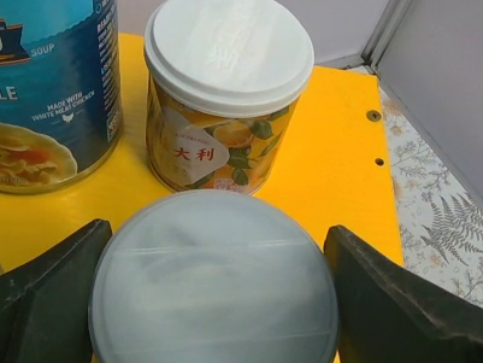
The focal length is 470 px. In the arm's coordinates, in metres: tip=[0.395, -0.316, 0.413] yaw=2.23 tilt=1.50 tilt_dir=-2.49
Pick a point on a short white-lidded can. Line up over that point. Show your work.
Short white-lidded can: at (229, 85)
Spot straight below the gripper: (213, 234)
Offset right in the image ≈ 0.002 m
Offset up in the image ≈ 0.050 m
Image right, in the arm's axes = (cos(yaw), sin(yaw)) = (cos(2.23), sin(2.23)) = (-0.612, 0.790)
Image up, in the arm's axes = (-sin(yaw), cos(yaw)) = (-0.790, -0.612)
Move = offset right * image right + offset up * image up = 0.002 * (-0.612, 0.790) + 0.050 * (-0.790, -0.612) = (-0.041, -0.029) m
Goal = tip + move = (0.395, -0.316) + (-0.041, -0.029) = (0.354, -0.345) m
Length of the move = sqrt((-0.041)^2 + (-0.029)^2) = 0.050 m
Lined up already (within 0.02 m)? 0.050 >= 0.02, so no
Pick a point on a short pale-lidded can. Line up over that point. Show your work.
Short pale-lidded can: at (213, 326)
Spot straight below the gripper: (213, 234)
Offset right in the image ≈ -0.001 m
Offset up in the image ≈ -0.034 m
Image right, in the arm's axes = (cos(yaw), sin(yaw)) = (cos(2.23), sin(2.23)) = (-0.612, 0.790)
Image up, in the arm's axes = (-sin(yaw), cos(yaw)) = (-0.790, -0.612)
Move = offset right * image right + offset up * image up = -0.001 * (-0.612, 0.790) + (-0.034) * (-0.790, -0.612) = (0.027, 0.020) m
Goal = tip + move = (0.395, -0.316) + (0.027, 0.020) = (0.422, -0.296) m
Length of the move = sqrt(0.027^2 + 0.020^2) = 0.034 m
Lined up already (within 0.02 m)? 0.034 >= 0.02, so no
